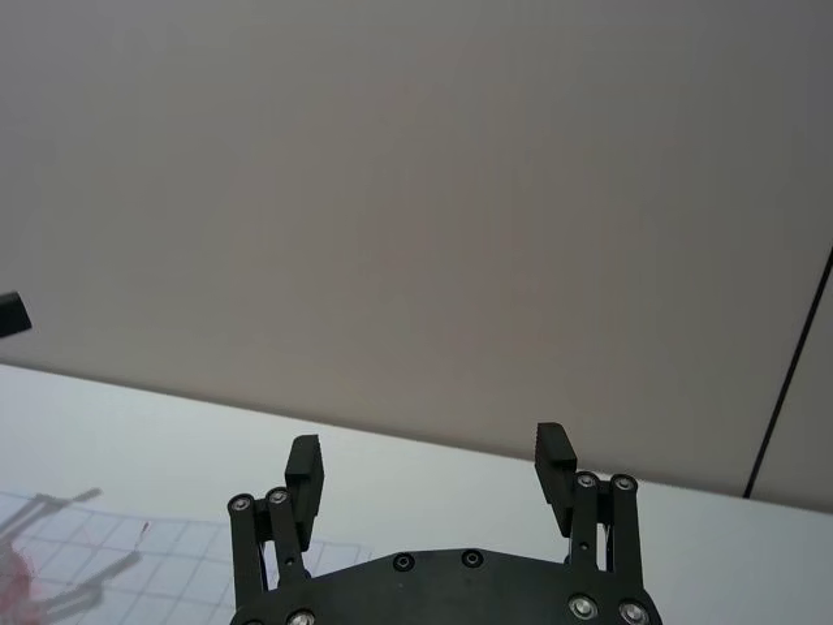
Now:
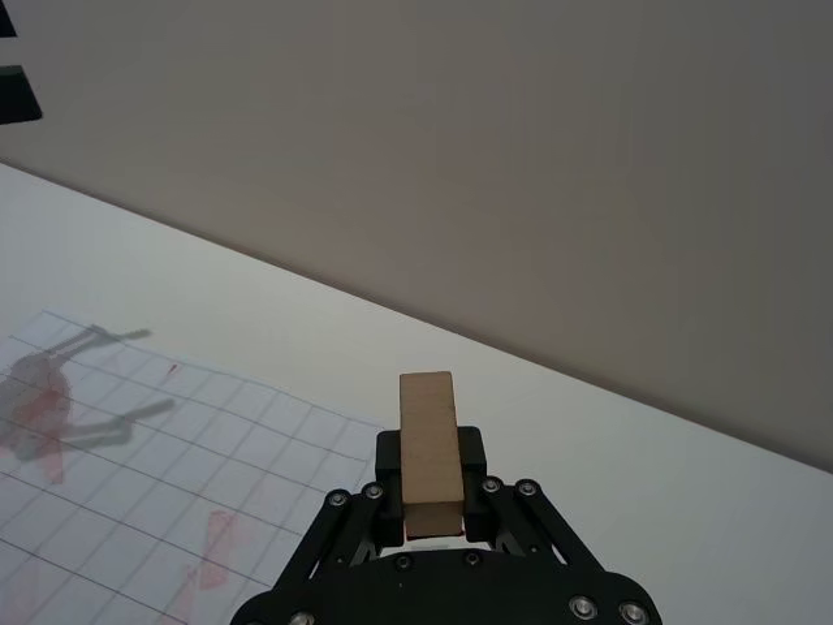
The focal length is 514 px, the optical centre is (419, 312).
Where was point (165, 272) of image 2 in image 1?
[121, 434]
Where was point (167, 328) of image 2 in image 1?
[132, 489]
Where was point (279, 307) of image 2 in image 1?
[238, 449]
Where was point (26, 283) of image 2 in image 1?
out of view
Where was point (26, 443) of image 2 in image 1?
out of view
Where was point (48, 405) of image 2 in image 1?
[18, 594]
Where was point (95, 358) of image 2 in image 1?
[63, 533]
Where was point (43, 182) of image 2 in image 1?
out of view
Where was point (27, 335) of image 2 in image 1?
out of view
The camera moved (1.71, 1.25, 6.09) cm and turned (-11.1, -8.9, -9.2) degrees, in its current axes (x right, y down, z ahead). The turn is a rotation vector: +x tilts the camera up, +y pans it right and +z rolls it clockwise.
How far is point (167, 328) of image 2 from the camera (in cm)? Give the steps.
Match in image 1: (132, 489)
Lens distortion: small
Corrected for the turn = (132, 489) rotated by (11.1, 8.9, 9.2) degrees = (223, 339)
Parallax in x = 223 - 167 = 56 px
Pixels from centre = 223 - 419 = -196 px
Depth = (focal length * move right - pixels from centre * move ahead) / parallax = (514 * 1.71 - (-196) * 6.09) / 56 = (878.94 - (-1193.64)) / 56 = 2072.58 / 56 = 37.0 cm
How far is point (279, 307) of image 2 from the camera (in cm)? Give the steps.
Match in image 1: (238, 449)
Lens distortion: small
Corrected for the turn = (238, 449) rotated by (11.1, 8.9, 9.2) degrees = (317, 321)
Parallax in x = 317 - 279 = 38 px
Pixels from centre = 317 - 419 = -102 px
Depth = (focal length * move right - pixels from centre * move ahead) / parallax = (514 * 1.71 - (-102) * 6.09) / 38 = (878.94 - (-621.18)) / 38 = 1500.12 / 38 = 39.5 cm
